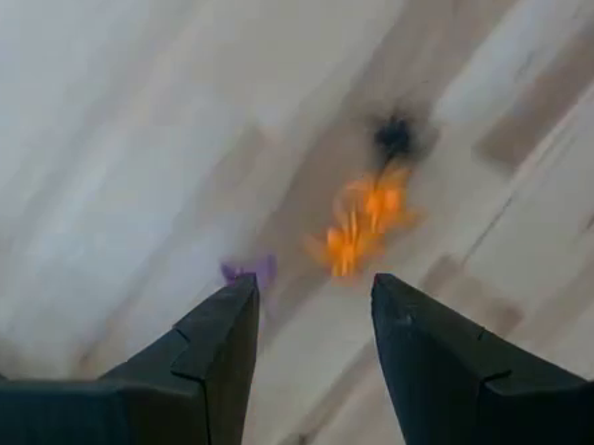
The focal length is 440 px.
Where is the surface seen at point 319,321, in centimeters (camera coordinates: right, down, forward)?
(1.0, 4.4, 19.6)

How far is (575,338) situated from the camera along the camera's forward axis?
0.190 meters

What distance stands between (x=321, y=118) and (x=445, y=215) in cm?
6.8

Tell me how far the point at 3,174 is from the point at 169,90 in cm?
9.0

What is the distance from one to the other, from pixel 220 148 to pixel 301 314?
0.082 metres

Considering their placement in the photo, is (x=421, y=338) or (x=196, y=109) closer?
(x=421, y=338)

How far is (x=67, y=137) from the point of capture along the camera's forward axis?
7.65 inches

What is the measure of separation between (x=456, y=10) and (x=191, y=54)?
0.113m

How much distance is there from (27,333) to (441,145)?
0.211 metres

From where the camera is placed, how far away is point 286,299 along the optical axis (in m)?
0.195

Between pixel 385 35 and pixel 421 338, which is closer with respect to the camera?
pixel 421 338

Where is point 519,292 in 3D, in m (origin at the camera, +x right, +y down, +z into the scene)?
(0.095, 0.030, 0.190)

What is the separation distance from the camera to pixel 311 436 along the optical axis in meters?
0.201

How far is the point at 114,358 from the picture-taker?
20.3cm

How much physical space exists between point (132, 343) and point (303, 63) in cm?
15.0

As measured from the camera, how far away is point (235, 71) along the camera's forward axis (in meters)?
0.188

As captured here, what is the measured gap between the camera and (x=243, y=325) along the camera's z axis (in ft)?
0.265

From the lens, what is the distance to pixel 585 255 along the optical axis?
0.612 ft

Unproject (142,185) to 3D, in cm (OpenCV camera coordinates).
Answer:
(-7.0, -1.7, 19.4)

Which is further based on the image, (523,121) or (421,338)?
(523,121)

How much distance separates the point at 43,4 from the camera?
0.621 feet
